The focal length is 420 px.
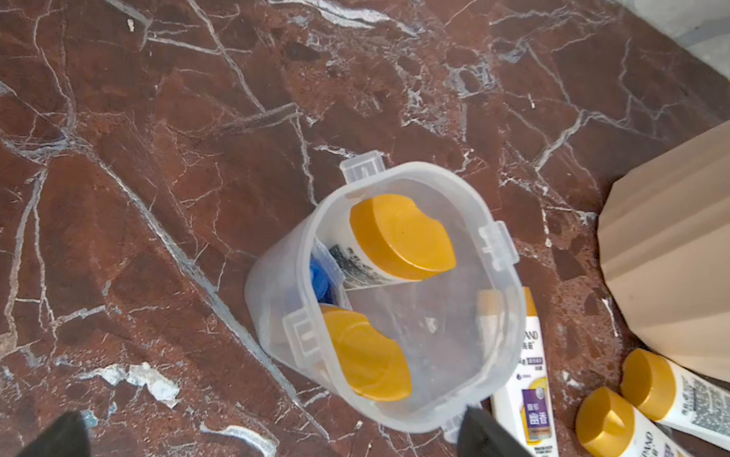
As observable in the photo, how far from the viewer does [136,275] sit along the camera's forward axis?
22.7 centimetres

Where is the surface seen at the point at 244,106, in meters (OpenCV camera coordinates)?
(-0.084, -0.079, 0.274)

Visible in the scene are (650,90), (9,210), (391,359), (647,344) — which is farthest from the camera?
(650,90)

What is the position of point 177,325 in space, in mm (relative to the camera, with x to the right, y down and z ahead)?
(-111, 54, 233)

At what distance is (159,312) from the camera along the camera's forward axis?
0.752 feet

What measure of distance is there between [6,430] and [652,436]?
15.61 inches

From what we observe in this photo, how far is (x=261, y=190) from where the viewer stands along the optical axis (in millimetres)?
270

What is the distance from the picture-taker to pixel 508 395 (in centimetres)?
29.7

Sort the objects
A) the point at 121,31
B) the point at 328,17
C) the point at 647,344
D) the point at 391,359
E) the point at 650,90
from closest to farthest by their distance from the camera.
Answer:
the point at 391,359
the point at 121,31
the point at 328,17
the point at 647,344
the point at 650,90

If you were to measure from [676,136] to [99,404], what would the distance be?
0.523m

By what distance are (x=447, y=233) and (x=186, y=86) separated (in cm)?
19.4

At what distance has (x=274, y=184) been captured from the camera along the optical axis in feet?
0.901

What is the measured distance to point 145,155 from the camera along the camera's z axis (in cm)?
23.9

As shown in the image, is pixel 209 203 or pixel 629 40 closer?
pixel 209 203

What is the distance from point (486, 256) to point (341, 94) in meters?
0.185

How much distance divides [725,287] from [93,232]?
372 millimetres

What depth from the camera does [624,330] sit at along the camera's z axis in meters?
0.382

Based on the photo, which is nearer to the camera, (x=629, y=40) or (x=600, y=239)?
(x=600, y=239)

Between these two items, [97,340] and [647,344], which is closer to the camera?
[97,340]

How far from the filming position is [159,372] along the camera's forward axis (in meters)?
0.225

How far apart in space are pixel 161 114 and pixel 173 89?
1.9 centimetres

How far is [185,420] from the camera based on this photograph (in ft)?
0.746

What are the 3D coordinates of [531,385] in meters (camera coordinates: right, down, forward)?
(0.099, 0.091, 0.301)
